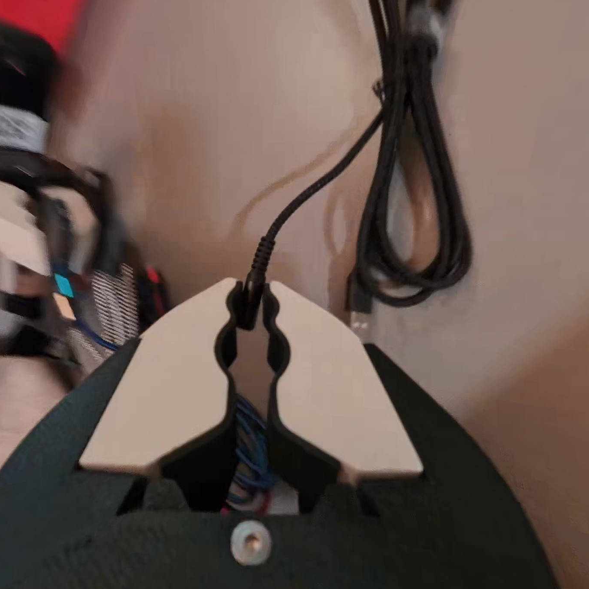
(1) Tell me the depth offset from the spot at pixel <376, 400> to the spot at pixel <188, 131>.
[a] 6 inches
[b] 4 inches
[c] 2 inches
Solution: a
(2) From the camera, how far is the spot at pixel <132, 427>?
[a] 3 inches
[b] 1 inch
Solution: a
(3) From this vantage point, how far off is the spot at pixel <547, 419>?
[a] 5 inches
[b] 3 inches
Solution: a
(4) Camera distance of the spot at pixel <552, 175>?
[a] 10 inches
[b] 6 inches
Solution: b
